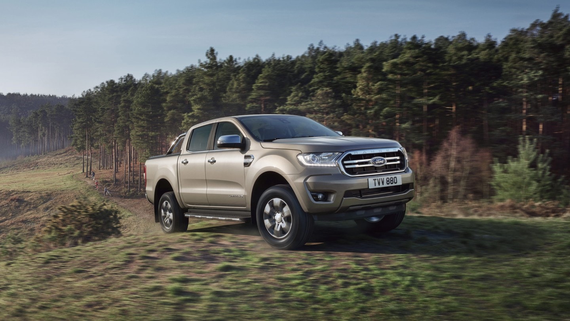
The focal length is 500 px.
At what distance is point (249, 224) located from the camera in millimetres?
9312

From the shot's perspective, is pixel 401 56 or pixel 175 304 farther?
pixel 401 56

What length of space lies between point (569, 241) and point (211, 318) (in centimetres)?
479

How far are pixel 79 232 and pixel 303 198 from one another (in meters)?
9.61

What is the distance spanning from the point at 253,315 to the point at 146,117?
7326cm

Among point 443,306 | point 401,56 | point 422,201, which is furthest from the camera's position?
point 401,56

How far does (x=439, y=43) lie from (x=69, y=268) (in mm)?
73463

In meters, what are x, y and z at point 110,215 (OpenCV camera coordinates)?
(-5.25, 1.65, 14.97)

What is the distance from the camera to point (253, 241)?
23.9 feet

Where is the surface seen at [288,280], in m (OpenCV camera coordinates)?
(0.03, 1.21, 5.05)

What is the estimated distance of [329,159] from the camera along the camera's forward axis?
20.1 feet

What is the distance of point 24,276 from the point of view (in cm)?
607

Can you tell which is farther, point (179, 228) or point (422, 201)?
point (422, 201)

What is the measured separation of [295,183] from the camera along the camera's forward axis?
20.3 feet

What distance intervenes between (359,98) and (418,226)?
44835 mm

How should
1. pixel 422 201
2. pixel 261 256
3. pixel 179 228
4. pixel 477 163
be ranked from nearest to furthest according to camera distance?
pixel 261 256 → pixel 179 228 → pixel 422 201 → pixel 477 163

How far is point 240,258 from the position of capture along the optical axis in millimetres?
6105

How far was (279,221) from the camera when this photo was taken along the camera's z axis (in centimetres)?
654

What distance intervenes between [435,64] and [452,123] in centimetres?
602

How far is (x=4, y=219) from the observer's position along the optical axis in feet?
194

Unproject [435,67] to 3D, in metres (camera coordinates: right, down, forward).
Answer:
(14.62, -8.97, 48.34)

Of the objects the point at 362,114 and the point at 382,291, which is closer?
the point at 382,291

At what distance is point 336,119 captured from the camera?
50.8 metres
